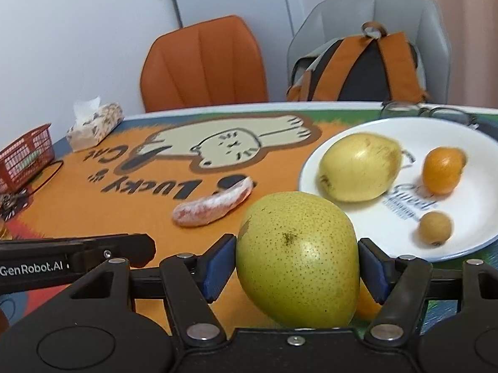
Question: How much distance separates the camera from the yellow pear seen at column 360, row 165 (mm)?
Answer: 257

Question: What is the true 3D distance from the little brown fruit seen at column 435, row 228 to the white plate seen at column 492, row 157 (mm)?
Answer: 113

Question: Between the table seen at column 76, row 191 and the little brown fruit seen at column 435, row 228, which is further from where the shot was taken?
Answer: table

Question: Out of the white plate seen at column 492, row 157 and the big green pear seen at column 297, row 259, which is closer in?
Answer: big green pear

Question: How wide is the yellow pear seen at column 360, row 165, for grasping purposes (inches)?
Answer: 2.8

